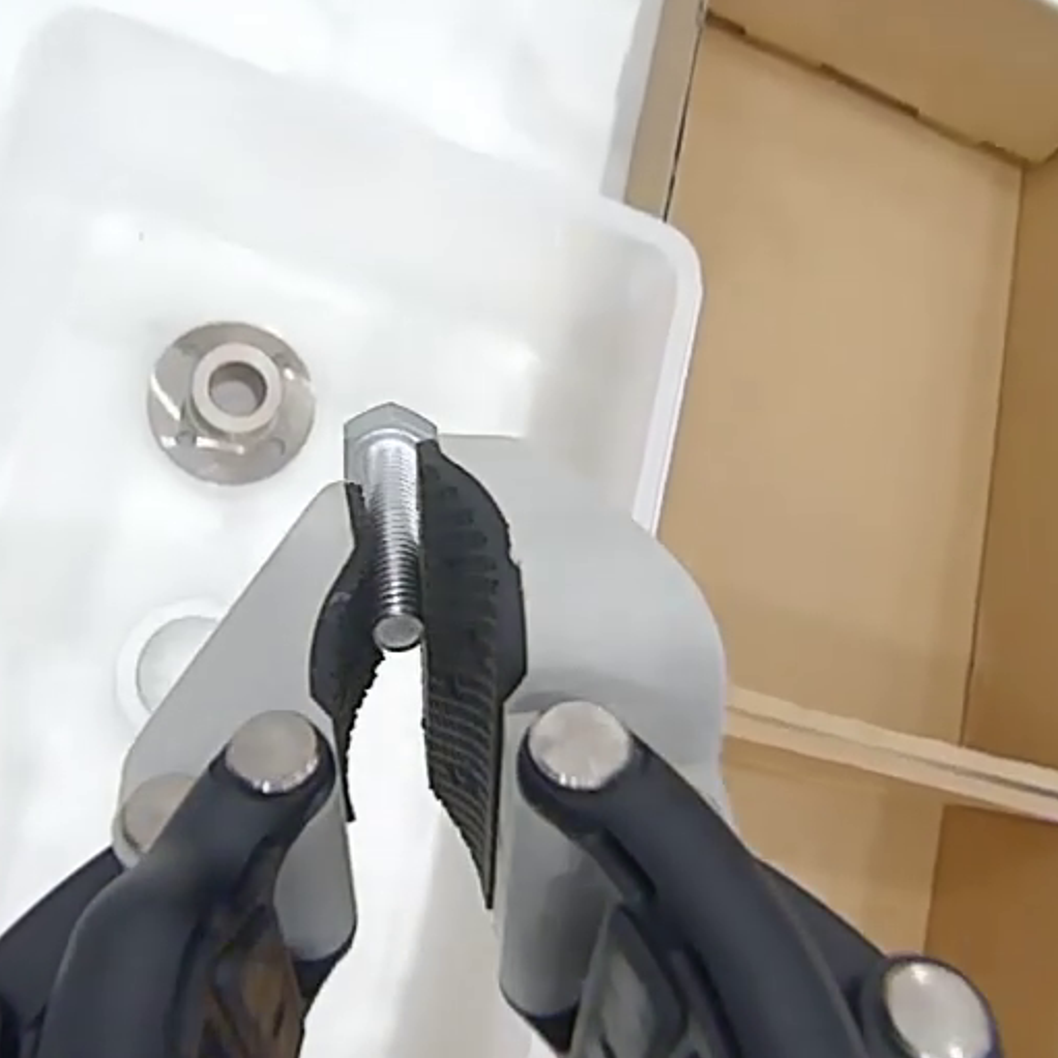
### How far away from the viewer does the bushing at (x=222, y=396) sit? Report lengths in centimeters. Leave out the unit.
33.8

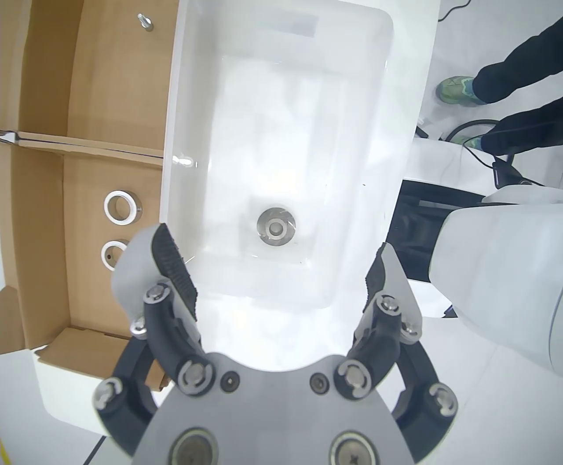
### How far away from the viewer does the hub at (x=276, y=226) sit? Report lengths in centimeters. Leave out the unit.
29.3

